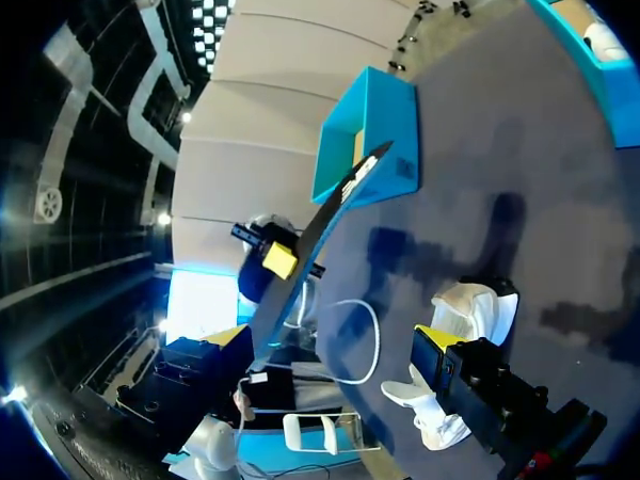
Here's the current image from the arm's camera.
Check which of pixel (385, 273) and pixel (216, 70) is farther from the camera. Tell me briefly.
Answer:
Pixel (216, 70), by depth.
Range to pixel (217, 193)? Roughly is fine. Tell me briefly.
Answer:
Somewhere near 1754 millimeters.
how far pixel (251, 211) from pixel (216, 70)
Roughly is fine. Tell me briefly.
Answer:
1565 millimeters
